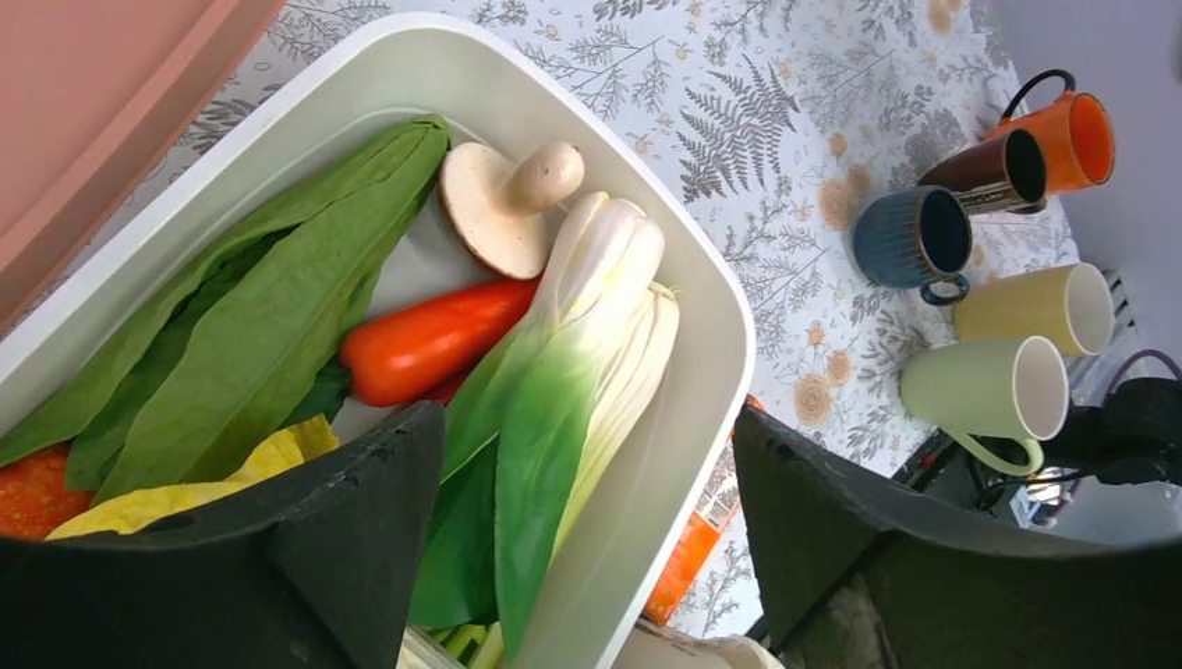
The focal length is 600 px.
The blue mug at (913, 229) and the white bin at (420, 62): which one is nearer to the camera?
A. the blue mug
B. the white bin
B
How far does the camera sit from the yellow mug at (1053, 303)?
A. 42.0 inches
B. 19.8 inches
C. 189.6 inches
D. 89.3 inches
B
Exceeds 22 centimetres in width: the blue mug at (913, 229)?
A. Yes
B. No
B
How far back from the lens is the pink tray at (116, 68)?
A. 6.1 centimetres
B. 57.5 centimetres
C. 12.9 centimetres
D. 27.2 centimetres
D
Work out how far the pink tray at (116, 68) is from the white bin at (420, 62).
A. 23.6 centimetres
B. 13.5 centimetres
B
